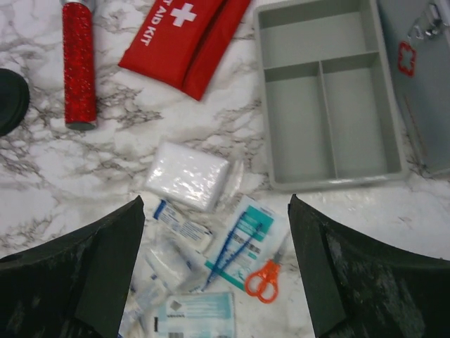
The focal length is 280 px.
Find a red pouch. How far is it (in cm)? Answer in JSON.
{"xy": [178, 46], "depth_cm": 36.2}
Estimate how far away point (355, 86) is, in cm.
34.1
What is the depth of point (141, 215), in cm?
14.7
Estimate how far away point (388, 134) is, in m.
0.310
